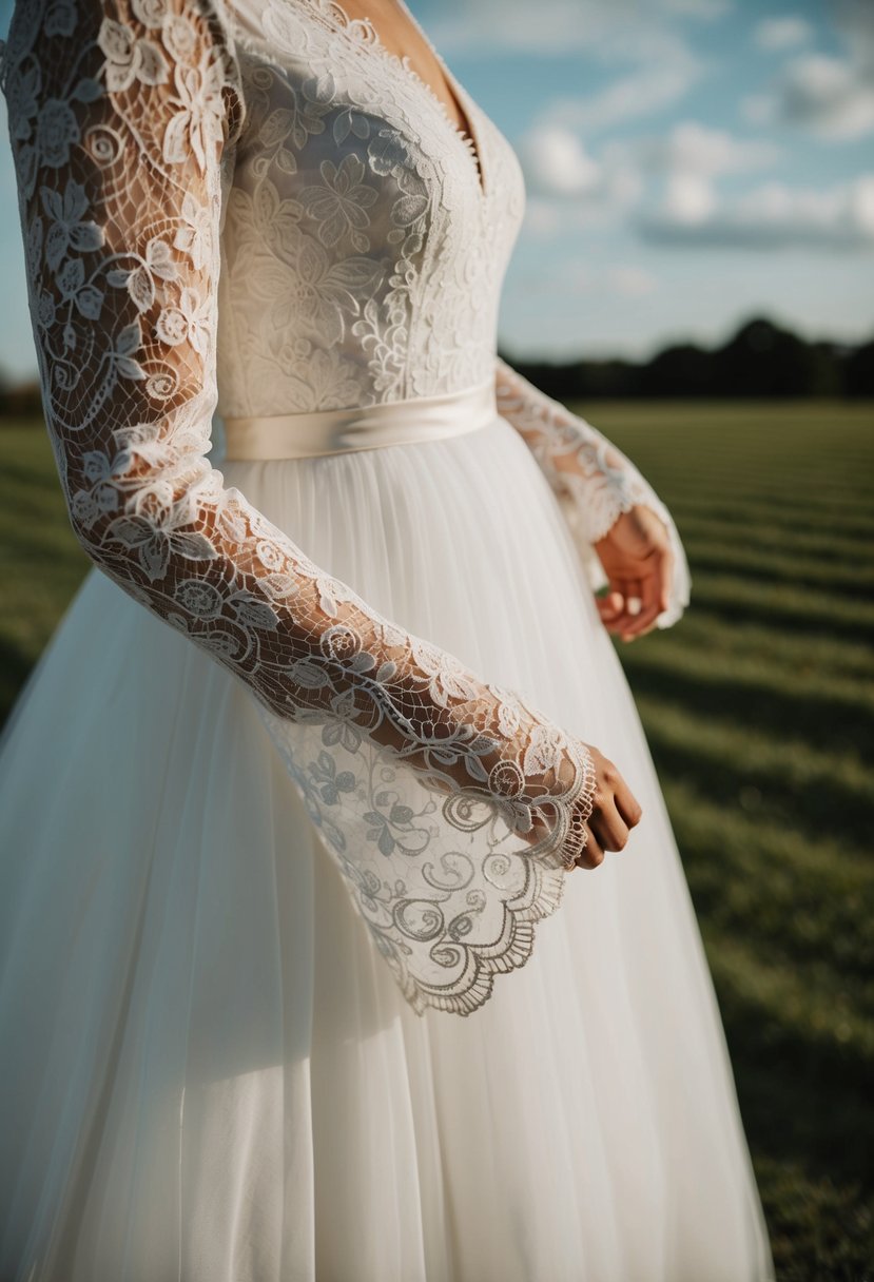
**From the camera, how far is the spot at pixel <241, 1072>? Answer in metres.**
0.960 m

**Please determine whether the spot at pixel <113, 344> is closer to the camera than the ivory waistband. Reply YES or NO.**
YES

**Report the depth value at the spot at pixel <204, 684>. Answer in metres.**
1.047 m

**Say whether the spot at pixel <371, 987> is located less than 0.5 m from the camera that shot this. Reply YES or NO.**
NO

